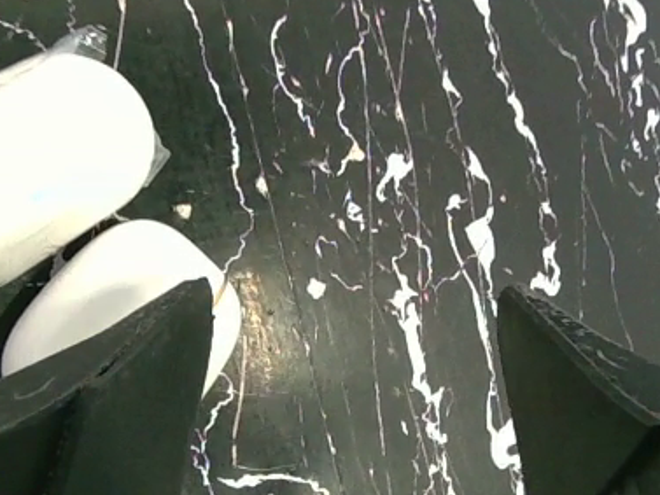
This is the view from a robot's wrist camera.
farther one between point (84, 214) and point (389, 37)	point (389, 37)
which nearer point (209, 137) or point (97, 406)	point (97, 406)
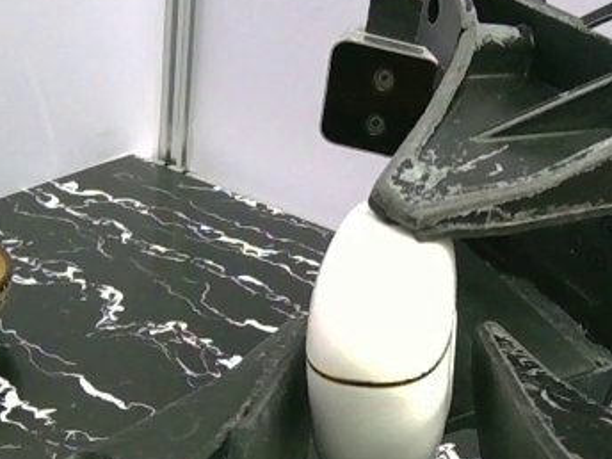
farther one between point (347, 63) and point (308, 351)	point (347, 63)
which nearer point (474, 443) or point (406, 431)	point (406, 431)
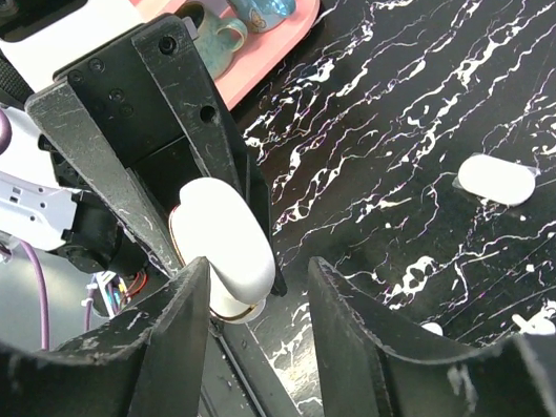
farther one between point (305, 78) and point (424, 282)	point (305, 78)
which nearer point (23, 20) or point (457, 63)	point (23, 20)
